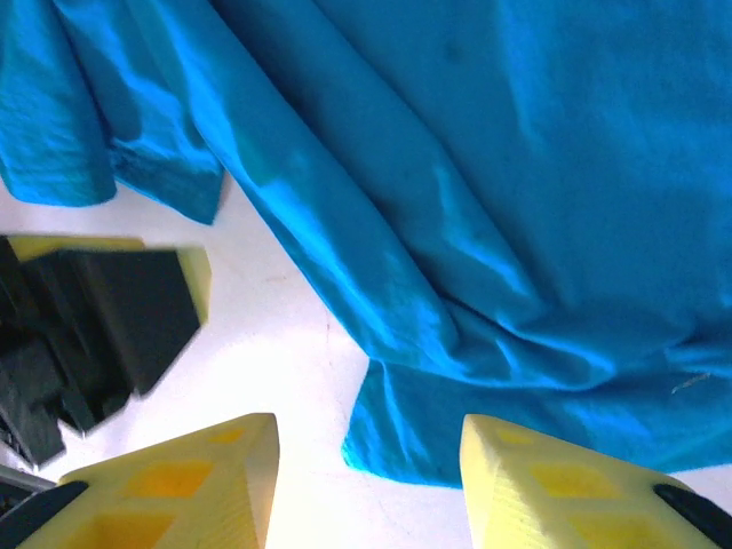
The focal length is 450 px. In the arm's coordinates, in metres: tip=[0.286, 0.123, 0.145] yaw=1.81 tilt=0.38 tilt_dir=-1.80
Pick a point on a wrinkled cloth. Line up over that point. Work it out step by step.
Wrinkled cloth: at (494, 180)
Where the gripper would land: (461, 273)
Error right in the image ≈ 0.011 m
Error up in the image ≈ 0.043 m
Image right, in the arm's axes = (cos(yaw), sin(yaw)) = (cos(1.81), sin(1.81)) = (-0.237, 0.972)
Image up, in the arm's axes = (-sin(yaw), cos(yaw)) = (-0.972, -0.237)
Move = error right × image right + error up × image up = 0.011 × (-0.237, 0.972) + 0.043 × (-0.972, -0.237) = (-0.044, 0.001) m
Target = tip + move = (0.286, 0.123) + (-0.044, 0.001) = (0.242, 0.124) m
Length of the move = √((-0.044)² + 0.001²) = 0.044 m
Lined up before moving (within 0.02 m)? 0.044 ≥ 0.02, so no
